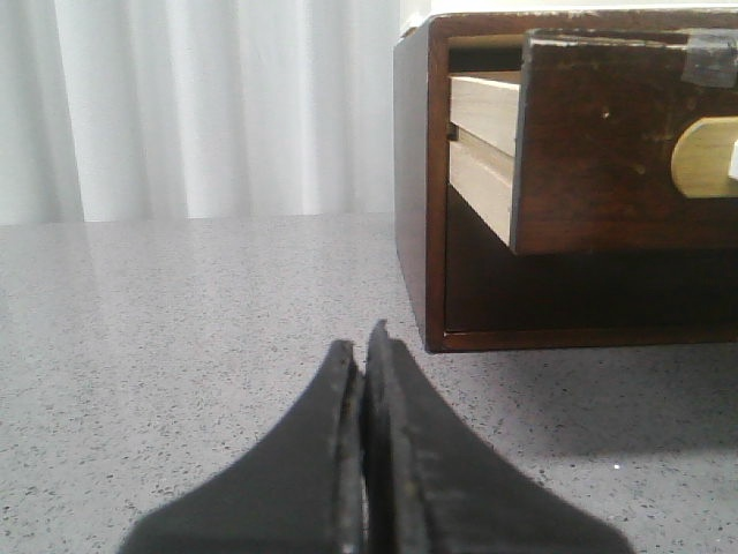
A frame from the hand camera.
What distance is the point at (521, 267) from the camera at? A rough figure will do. 36 cm
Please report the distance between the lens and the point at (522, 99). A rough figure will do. 20 cm
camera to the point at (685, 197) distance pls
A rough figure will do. 21 cm
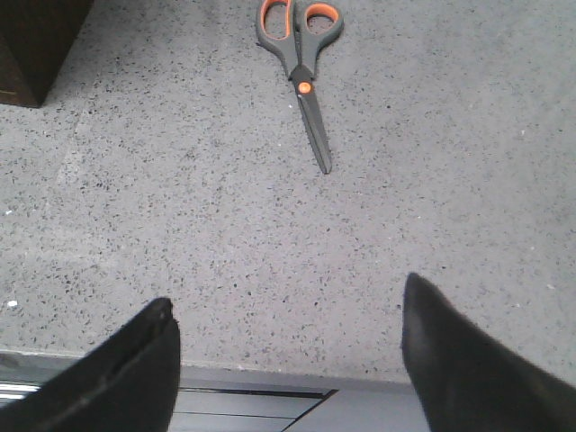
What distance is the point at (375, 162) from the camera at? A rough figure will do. 34 cm
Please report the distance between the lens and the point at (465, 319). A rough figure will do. 10 cm
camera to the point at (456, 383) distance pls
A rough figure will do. 9 cm
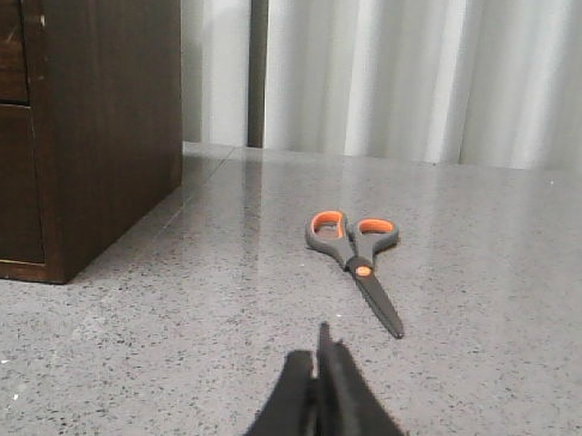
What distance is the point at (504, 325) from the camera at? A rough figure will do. 37 cm
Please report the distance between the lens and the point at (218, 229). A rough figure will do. 50 cm
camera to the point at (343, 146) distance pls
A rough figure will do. 79 cm
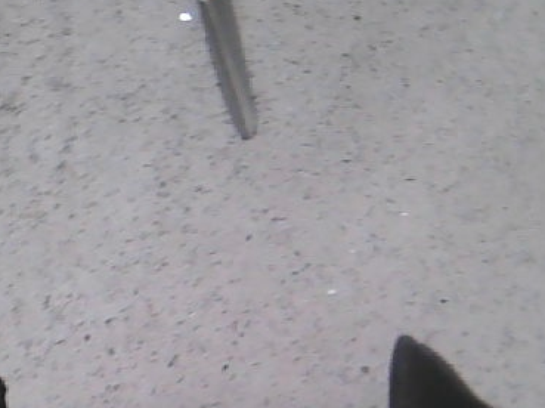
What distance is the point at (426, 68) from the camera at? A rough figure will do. 35 cm
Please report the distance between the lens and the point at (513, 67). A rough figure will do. 36 cm
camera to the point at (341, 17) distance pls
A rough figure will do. 36 cm
